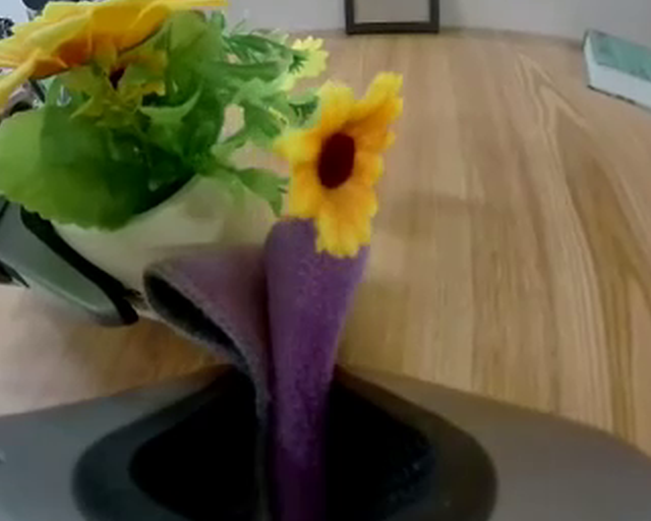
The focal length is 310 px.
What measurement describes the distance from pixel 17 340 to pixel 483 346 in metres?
0.294

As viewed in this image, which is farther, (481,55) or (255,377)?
(481,55)

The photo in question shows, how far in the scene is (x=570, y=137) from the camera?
221 mm

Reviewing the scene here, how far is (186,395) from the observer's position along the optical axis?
0.077m

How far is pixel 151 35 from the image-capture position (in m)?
0.082

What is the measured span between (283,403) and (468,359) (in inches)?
3.65

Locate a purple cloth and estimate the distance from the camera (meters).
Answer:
(300, 351), 0.092 meters

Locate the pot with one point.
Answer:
[129,237]

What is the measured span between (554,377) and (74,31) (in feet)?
0.808

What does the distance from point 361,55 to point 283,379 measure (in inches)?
16.32

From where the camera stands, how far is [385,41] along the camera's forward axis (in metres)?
0.386

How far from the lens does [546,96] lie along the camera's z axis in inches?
10.28

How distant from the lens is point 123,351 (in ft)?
0.505

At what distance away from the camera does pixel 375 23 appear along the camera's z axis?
402 millimetres

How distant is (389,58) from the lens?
1.132 ft

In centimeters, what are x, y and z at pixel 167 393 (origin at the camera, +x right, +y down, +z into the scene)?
(-4.2, 3.8, 7.7)

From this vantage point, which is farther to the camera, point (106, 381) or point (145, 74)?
point (106, 381)

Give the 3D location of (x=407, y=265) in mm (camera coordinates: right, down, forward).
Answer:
(46, 3, 172)

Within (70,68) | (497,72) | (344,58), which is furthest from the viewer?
(344,58)
